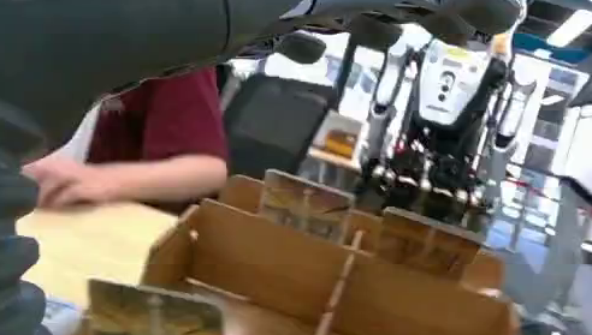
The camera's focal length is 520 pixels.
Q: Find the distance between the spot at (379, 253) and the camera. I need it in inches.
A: 11.2 in
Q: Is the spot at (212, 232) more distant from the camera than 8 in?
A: yes
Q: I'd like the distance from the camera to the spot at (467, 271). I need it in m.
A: 0.275 m
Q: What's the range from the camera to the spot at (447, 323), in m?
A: 0.280 m
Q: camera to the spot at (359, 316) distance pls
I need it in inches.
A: 11.5 in
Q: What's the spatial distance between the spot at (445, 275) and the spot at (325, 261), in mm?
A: 67 mm
